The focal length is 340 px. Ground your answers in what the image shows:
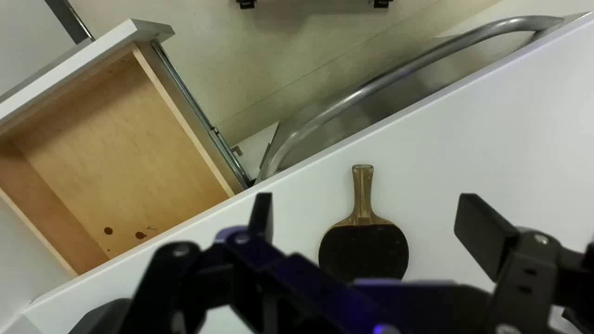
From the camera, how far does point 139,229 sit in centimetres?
75.5

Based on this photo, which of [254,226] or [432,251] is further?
[432,251]

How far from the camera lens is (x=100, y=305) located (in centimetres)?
62.2

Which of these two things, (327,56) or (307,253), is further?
(327,56)

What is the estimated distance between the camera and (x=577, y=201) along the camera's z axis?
1.838 ft

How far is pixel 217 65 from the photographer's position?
140.1cm

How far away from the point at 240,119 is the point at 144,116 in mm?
813

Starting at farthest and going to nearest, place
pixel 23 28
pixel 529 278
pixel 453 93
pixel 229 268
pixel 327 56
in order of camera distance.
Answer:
pixel 327 56 → pixel 23 28 → pixel 453 93 → pixel 229 268 → pixel 529 278

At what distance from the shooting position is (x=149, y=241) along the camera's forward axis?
592 mm

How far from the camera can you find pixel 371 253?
592 mm

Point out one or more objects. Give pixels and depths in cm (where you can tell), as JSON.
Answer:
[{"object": "curved appliance handle", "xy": [395, 76]}, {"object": "paddle", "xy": [362, 250], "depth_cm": 58.9}]

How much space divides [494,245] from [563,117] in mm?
512

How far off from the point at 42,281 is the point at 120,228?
0.175 meters

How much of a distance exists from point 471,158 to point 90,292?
693 mm

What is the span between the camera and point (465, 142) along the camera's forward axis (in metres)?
0.530

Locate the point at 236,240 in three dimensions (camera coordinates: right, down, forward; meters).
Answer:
(-0.021, 0.024, 0.113)

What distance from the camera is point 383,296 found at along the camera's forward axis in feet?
0.297

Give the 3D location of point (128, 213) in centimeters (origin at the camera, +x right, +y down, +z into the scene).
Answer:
(-37.0, 9.9, 74.3)
